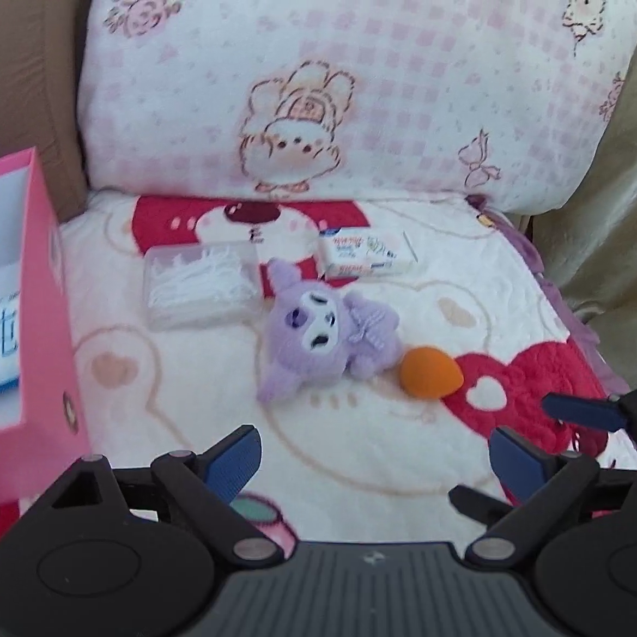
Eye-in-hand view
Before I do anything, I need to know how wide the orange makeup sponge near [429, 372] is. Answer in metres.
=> The orange makeup sponge near [429, 372]: about 0.050 metres.
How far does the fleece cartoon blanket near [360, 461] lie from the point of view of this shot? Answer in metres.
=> The fleece cartoon blanket near [360, 461] sits about 0.272 metres away.
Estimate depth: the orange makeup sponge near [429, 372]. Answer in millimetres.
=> 301 millimetres from the camera.
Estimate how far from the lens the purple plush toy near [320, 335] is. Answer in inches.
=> That's 10.9 inches.
